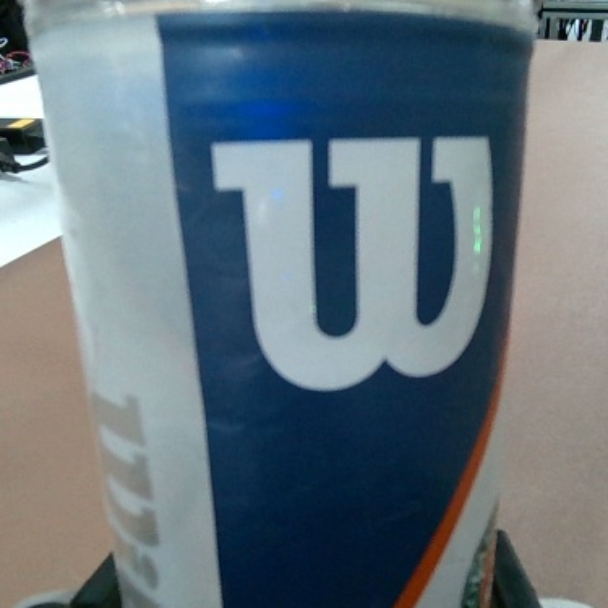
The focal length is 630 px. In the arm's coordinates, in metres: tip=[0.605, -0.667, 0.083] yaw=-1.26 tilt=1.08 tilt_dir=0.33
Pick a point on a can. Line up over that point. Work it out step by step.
Can: pixel (284, 122)
Where the gripper would land: below the image
Gap right in the image ~ 0.009 m
Gap up in the image ~ -0.033 m, ignoring height (the point only appears above the landing spot because of the viewpoint)
Image right, in the arm's axes = (cos(yaw), sin(yaw)) = (cos(-1.26), sin(-1.26)) = (0.306, -0.952)
Image up, in the arm's axes = (-sin(yaw), cos(yaw)) = (0.952, 0.306)
Move = gap right * image right + gap up * image up = 0.009 * (0.306, -0.952) + (-0.033) * (0.952, 0.306) = (-0.029, -0.019) m
Goal = tip + move = (0.605, -0.667) + (-0.029, -0.019) = (0.576, -0.686) m
Distance to move = sqrt((-0.029)**2 + (-0.019)**2) = 0.035 m
Already lined up (within 0.02 m)? 0.035 >= 0.02, so no
